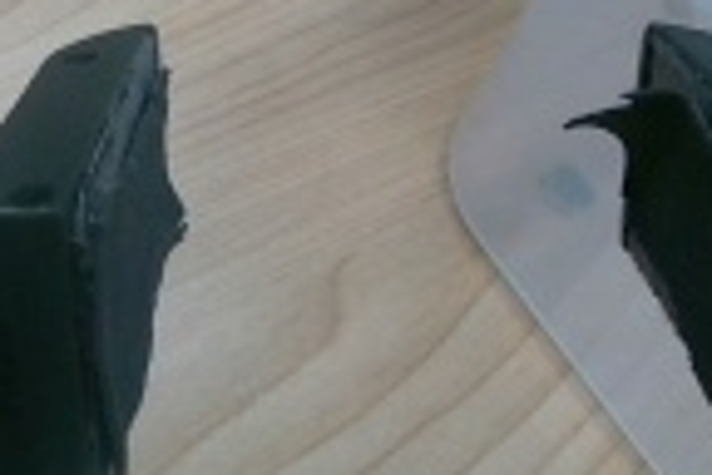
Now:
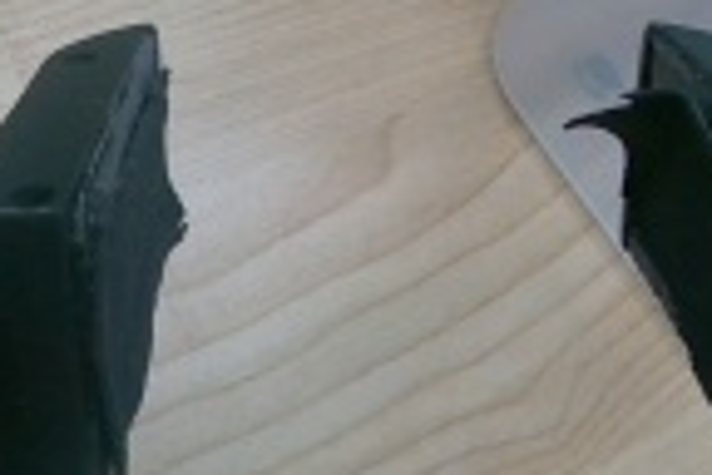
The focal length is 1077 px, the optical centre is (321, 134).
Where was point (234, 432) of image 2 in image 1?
out of view
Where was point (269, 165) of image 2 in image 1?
[203, 334]
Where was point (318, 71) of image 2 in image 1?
[255, 212]
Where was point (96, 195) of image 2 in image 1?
on the gripper
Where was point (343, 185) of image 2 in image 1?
[288, 350]
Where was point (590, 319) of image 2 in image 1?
out of view
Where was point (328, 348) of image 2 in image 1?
out of view
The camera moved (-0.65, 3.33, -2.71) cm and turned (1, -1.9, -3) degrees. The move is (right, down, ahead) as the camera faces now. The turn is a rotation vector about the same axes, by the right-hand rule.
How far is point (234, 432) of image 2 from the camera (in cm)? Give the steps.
In image 1: out of view, so can't triangulate
Depth by eye ≈ 19.6 cm
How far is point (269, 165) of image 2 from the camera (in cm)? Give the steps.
In image 1: (203, 334)
Lens distortion: small
Without the rotation = (203, 334) rotated by (-1, 1.9, 3) degrees = (228, 347)
Parallax in y = 347 - 165 = 182 px
Pixels from centre = 347 - 134 = 213 px
Depth = (focal length * move down - pixels from centre * move ahead) / parallax = (1077 * 3.33 - 213 * (-2.71)) / 182 = (3586.41 - (-577.23)) / 182 = 4163.64 / 182 = 22.9 cm
